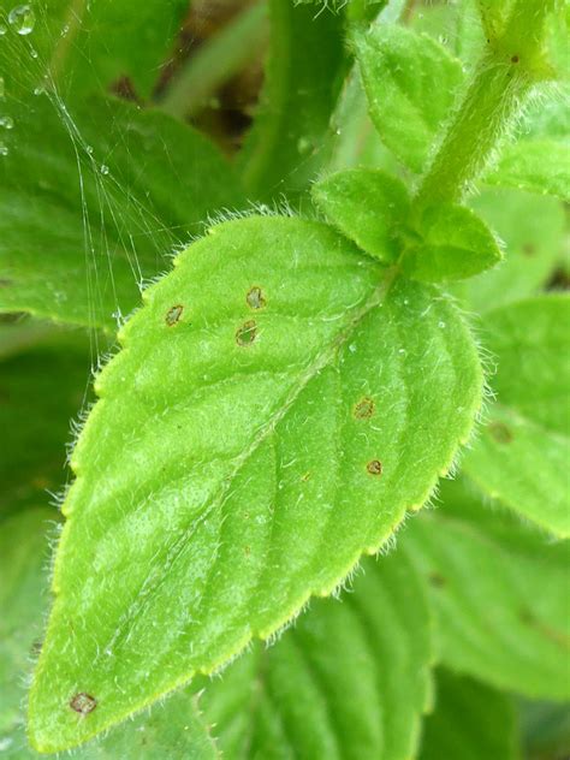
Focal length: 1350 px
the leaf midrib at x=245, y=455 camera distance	10.4 cm.
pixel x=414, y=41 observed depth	11.6 cm.
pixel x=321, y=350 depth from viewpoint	11.0 cm.
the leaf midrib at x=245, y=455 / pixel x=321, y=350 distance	1.2 cm.
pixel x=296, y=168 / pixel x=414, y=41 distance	2.1 cm.
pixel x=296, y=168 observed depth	13.3 cm.
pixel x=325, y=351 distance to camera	11.0 cm.
